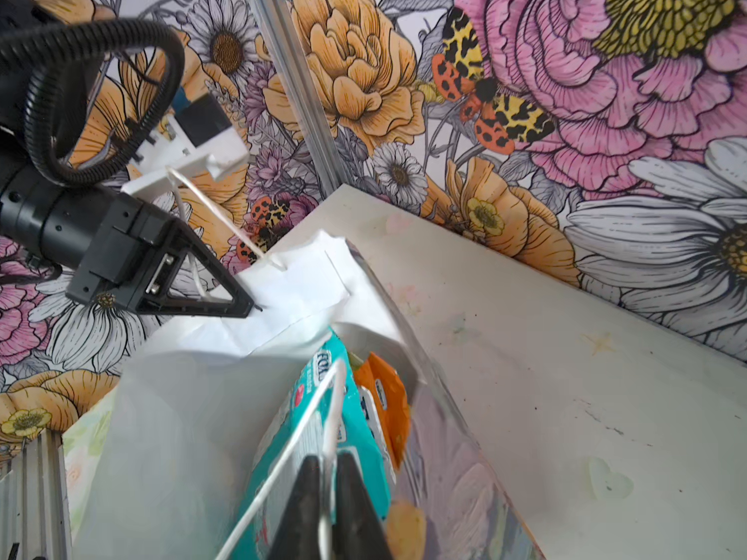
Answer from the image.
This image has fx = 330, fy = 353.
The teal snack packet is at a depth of 72 mm.
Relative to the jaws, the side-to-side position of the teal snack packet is 13 mm to the left.
